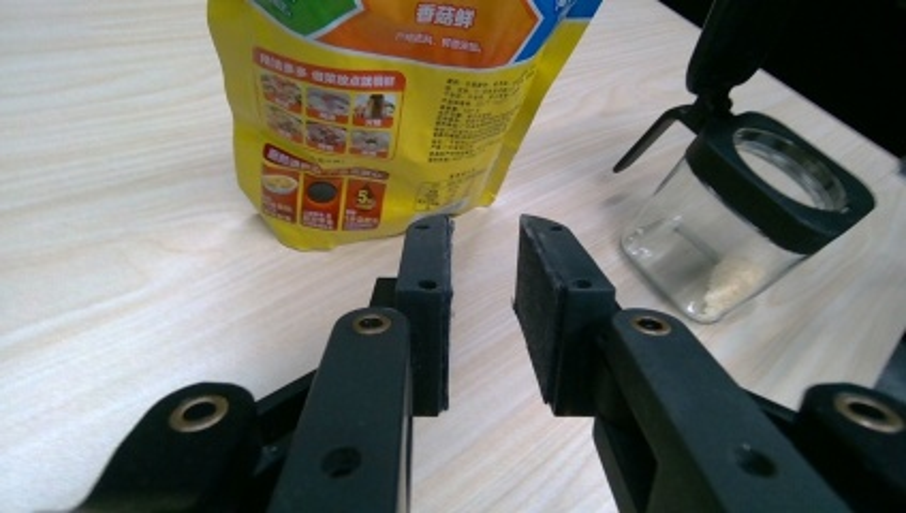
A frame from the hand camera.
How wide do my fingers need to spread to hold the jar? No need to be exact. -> 71 mm
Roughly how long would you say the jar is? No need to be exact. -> 103 mm
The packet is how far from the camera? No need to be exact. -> 161 mm
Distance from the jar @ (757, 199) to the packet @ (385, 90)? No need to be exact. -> 165 mm
